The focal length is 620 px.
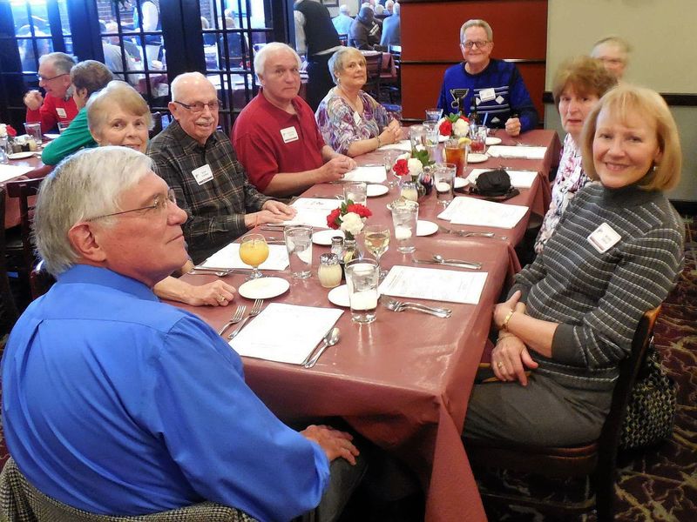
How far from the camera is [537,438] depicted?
1634mm

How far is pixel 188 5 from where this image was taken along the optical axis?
19.0ft

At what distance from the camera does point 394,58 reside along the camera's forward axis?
9.17 metres

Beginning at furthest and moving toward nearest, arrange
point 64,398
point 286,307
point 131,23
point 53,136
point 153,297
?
point 131,23 → point 53,136 → point 286,307 → point 153,297 → point 64,398

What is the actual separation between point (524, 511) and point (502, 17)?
4276mm

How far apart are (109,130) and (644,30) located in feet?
13.1

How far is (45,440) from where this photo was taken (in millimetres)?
1012

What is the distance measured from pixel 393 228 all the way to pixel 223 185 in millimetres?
1002

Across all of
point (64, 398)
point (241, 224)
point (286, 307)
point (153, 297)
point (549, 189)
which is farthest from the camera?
point (549, 189)

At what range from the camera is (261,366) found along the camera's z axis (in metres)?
1.47

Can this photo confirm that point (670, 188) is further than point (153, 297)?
Yes

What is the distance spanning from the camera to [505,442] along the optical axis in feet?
5.46

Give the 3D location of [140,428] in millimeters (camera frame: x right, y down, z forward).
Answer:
(-339, 273, 1018)

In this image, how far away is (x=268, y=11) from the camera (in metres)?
5.59

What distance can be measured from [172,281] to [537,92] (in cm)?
423

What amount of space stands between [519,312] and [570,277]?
18 centimetres

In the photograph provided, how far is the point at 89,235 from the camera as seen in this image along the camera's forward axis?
116cm

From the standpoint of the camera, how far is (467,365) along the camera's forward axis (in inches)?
60.4

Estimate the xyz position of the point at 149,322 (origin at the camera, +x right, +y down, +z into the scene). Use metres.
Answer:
(-0.33, 0.10, 1.04)

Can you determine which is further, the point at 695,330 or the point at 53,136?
the point at 53,136

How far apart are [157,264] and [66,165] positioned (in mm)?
254

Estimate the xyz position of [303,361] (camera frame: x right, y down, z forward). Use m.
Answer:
(-0.11, 0.24, 1.47)

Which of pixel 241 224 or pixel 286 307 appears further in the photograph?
pixel 241 224
